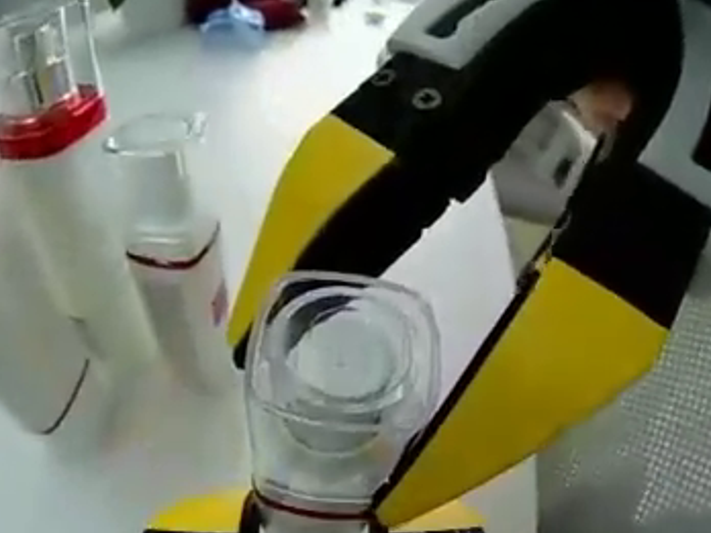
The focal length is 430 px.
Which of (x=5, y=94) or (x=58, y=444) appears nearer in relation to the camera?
(x=5, y=94)

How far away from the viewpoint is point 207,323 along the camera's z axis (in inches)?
5.90

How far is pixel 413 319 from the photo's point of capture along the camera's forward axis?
0.221 feet

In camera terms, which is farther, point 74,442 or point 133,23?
point 133,23

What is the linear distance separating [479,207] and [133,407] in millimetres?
284

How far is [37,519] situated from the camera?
0.118m

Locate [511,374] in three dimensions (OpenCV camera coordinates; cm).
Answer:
(2.1, 1.4, 5.4)

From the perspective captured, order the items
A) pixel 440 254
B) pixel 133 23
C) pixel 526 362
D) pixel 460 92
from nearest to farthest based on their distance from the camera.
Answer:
pixel 526 362, pixel 460 92, pixel 440 254, pixel 133 23

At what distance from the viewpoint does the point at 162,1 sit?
67.5 cm

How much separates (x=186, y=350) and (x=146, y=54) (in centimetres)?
67.5

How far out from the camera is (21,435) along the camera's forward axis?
14.4 centimetres

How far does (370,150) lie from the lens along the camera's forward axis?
0.247ft

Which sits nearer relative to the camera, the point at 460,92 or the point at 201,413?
the point at 460,92

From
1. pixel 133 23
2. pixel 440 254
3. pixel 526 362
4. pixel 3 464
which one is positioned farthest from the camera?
pixel 133 23

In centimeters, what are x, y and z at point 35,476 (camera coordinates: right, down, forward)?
(-13.6, 8.9, 13.2)

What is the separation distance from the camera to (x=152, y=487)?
5.70 inches

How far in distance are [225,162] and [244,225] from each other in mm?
91

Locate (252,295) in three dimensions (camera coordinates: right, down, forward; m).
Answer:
(-0.019, 0.005, 0.077)

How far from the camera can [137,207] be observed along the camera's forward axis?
0.381 ft

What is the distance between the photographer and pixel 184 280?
0.132m

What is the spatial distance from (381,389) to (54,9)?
14.8 cm

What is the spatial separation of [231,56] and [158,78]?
0.455ft
